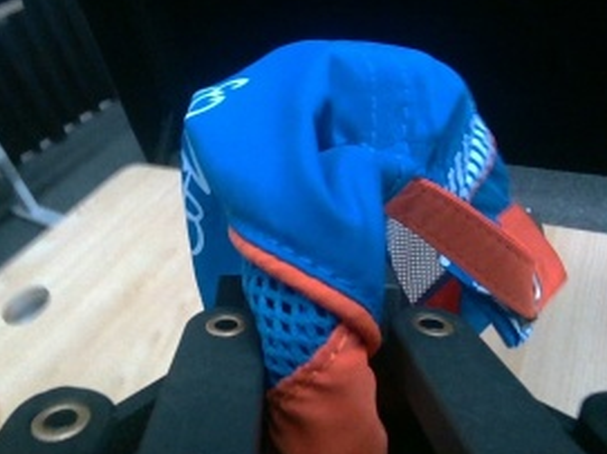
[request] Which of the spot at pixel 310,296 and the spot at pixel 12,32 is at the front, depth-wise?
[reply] spot at pixel 310,296
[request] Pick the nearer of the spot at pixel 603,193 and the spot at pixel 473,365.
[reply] spot at pixel 473,365
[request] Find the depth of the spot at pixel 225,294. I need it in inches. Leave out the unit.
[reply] 3.5
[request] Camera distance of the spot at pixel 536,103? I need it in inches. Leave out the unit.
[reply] 38.9
